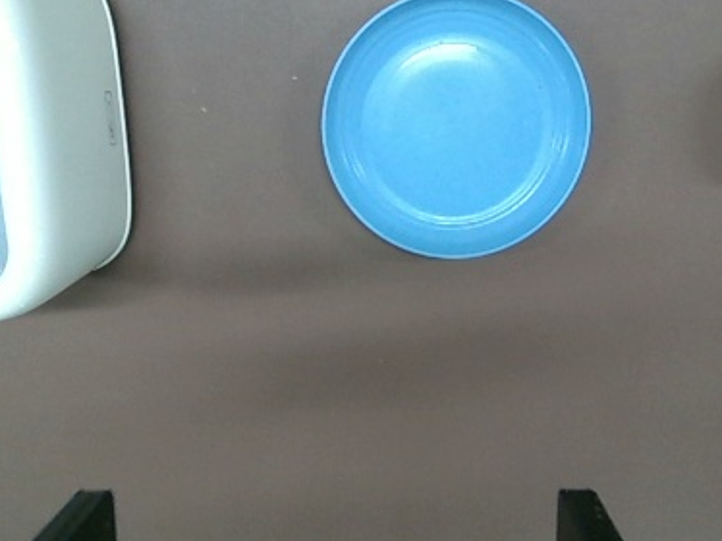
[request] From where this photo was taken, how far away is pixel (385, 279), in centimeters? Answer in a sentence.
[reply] Measured from the camera, pixel (385, 279) is 59.9 cm away.
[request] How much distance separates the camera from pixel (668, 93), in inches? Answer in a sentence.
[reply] The distance from the camera to pixel (668, 93) is 22.1 in.
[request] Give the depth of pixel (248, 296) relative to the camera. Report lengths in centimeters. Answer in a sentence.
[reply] Pixel (248, 296) has a depth from the camera of 60.2 cm.
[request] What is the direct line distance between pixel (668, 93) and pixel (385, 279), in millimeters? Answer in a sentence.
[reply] The estimated distance from pixel (385, 279) to pixel (668, 93) is 264 mm.
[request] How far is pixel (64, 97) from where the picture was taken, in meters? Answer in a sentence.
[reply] Relative to the camera, pixel (64, 97) sits at a depth of 0.449 m.
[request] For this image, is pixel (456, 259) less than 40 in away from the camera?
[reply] Yes
